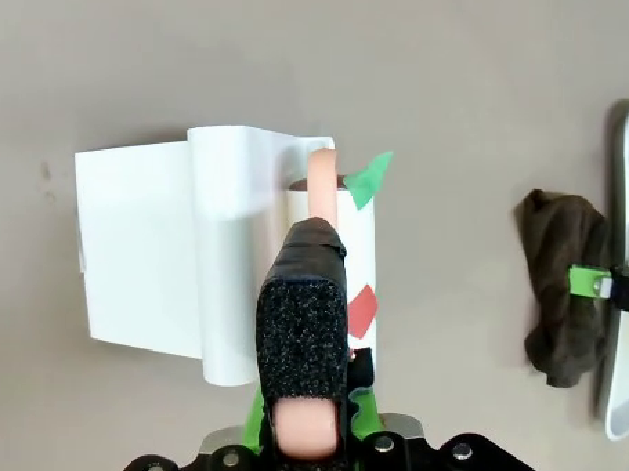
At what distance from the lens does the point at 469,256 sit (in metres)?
0.362

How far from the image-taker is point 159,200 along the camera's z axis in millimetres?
210

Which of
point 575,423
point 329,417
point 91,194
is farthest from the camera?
point 575,423

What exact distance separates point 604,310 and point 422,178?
0.251 m

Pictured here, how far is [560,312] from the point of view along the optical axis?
1.268 ft

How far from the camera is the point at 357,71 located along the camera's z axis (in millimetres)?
307

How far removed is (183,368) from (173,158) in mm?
149

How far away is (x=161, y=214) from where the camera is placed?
210 millimetres

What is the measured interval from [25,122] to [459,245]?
0.970 ft

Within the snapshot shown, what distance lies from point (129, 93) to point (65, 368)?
16.2cm

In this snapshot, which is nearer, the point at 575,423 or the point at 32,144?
the point at 32,144

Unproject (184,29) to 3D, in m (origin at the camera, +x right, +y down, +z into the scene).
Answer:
(-0.073, -0.120, 0.268)

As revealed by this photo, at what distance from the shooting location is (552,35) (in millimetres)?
380

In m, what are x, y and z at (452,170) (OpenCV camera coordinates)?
(0.099, -0.045, 0.346)

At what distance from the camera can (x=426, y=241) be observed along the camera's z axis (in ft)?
1.120

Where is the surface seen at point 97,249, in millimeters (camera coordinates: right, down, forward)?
(-109, 7, 236)

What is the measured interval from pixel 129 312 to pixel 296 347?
0.519 feet

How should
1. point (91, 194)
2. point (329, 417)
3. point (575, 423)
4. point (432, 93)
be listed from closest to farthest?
point (329, 417)
point (91, 194)
point (432, 93)
point (575, 423)

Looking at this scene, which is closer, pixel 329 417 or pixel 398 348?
pixel 329 417

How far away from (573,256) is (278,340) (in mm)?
354

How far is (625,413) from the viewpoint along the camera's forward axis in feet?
1.582

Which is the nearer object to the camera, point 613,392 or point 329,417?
point 329,417

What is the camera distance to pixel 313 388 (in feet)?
0.333
